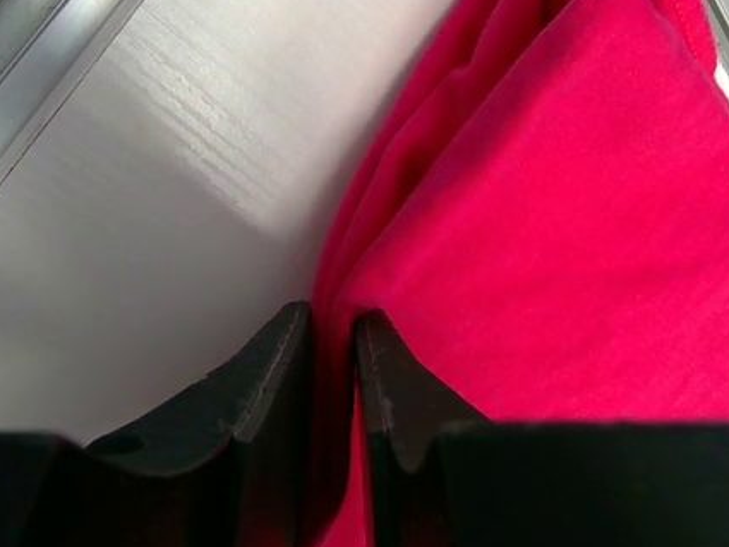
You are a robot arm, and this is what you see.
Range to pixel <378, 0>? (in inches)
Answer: About 5.8 inches.
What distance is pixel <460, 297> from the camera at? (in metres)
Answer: Pixel <460, 297> sits about 0.161 metres away.
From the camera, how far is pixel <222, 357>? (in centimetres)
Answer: 15.4 centimetres.
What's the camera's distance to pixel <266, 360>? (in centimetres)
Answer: 10.5 centimetres.
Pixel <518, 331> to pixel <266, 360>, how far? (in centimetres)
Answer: I get 8.9 centimetres.
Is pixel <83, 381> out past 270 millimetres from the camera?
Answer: no
